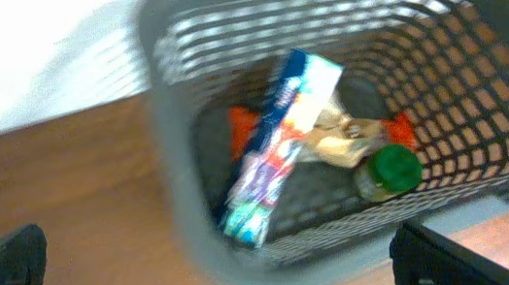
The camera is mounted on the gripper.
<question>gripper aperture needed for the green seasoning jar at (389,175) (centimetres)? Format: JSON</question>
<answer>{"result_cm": 6.3}</answer>
